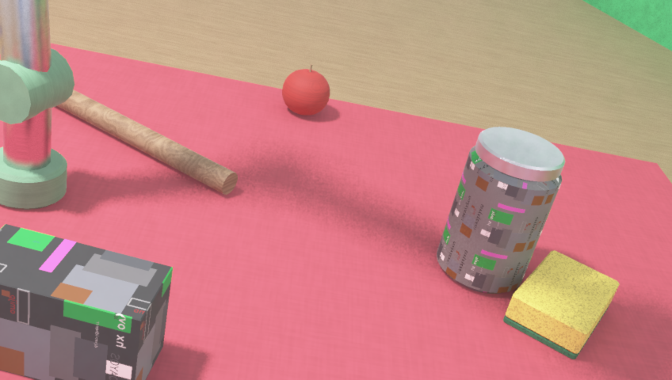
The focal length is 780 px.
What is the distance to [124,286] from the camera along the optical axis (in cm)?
52.3

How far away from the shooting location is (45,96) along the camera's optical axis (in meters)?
0.66

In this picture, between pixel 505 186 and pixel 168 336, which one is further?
pixel 505 186

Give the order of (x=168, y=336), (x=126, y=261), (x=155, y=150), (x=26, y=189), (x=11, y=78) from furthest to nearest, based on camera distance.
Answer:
(x=155, y=150)
(x=26, y=189)
(x=11, y=78)
(x=168, y=336)
(x=126, y=261)

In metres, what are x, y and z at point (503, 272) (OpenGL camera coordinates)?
(0.155, -0.077, -0.722)

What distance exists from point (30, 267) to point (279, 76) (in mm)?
2459

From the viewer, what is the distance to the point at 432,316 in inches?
27.27

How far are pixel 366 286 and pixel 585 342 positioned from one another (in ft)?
0.66

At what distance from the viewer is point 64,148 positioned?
0.81 meters

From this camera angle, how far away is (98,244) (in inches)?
26.92

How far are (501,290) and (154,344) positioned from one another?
335 mm

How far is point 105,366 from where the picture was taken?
0.52 metres

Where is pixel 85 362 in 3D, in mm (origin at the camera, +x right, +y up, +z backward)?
(-168, -116, -523)

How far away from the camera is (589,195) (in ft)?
3.19

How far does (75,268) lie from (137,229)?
0.19m

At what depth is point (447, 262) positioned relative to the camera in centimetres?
74.3

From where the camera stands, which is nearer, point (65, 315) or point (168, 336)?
point (65, 315)
